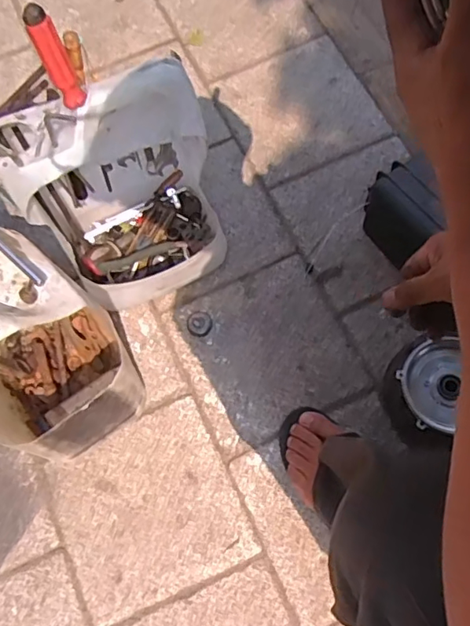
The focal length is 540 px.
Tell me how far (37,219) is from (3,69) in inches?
21.38

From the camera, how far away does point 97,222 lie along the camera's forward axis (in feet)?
2.842

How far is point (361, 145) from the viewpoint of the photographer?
37.03 inches

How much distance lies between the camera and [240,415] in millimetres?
786

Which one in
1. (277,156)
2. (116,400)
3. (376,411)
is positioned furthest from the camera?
(277,156)

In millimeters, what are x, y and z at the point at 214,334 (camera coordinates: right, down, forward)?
(-30, 33, 826)

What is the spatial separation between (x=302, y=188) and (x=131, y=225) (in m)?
0.284

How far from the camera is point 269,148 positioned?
3.050 feet

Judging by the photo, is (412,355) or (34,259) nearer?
(34,259)

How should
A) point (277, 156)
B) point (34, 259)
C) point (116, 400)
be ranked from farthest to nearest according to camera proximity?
point (277, 156), point (116, 400), point (34, 259)

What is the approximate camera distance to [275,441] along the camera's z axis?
77.0 cm

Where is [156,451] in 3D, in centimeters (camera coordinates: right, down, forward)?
(-11.4, 20.0, 77.3)

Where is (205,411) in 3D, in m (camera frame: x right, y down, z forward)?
(-0.043, 0.144, 0.791)

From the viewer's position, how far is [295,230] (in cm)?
87.8

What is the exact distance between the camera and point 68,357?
0.807 metres

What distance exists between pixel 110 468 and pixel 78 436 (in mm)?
112

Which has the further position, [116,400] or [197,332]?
[197,332]

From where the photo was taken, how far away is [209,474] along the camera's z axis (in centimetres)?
75.9

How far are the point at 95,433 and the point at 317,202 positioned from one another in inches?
19.81

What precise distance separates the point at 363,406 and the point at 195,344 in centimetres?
26.5

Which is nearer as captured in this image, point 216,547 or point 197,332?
point 216,547

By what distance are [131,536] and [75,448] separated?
154 millimetres

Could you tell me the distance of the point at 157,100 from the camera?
0.586 meters
